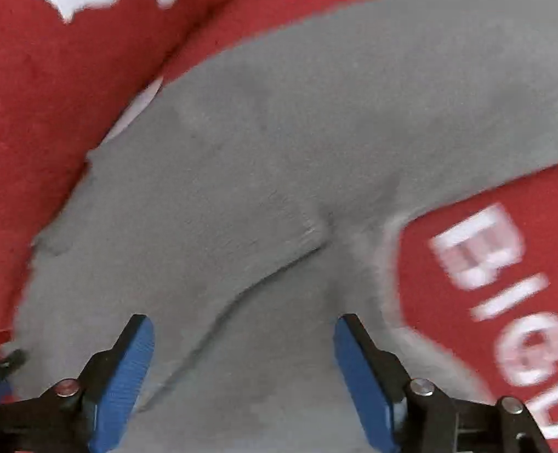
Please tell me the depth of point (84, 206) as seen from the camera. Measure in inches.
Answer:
11.8 in.
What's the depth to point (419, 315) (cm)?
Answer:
14.1 cm.
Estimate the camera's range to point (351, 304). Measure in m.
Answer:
0.154 m.
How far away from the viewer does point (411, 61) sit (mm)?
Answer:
169 mm.
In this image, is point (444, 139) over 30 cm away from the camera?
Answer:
No.
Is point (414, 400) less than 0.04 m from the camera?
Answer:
No.
